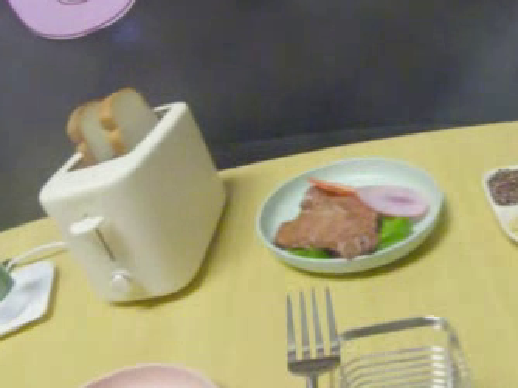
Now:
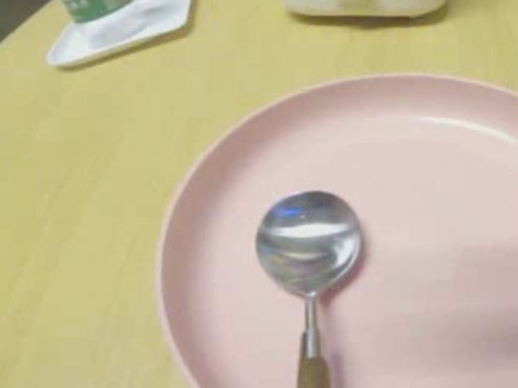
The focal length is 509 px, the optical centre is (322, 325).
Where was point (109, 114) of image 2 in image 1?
[7, 386]
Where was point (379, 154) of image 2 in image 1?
out of view
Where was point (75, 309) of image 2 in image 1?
out of view
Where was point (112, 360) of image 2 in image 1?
out of view
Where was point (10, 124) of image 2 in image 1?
out of view
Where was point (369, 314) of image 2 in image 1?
out of view
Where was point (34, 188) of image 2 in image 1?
out of view
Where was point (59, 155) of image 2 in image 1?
out of view
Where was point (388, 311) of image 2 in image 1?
out of view
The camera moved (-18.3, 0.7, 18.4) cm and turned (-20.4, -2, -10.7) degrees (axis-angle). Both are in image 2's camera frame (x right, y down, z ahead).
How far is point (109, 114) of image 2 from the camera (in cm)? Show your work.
Match in image 1: (7, 386)
Lens distortion: too large to triangulate
Estimated depth ≈ 31.3 cm
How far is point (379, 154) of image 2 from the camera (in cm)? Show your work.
Match in image 1: out of view, so can't triangulate
Estimated depth ≈ 24.2 cm
